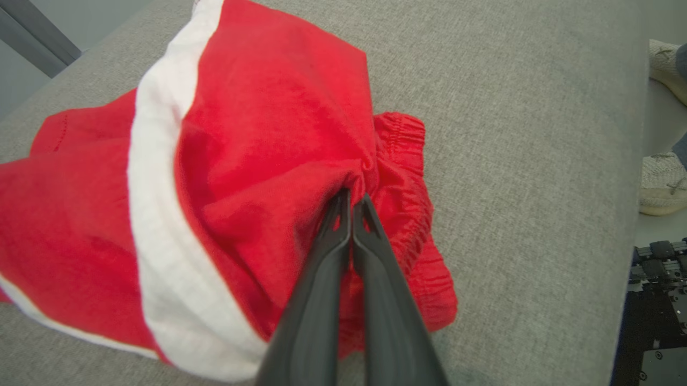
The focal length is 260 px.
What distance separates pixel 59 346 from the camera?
121 mm

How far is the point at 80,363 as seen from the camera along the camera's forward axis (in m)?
0.119
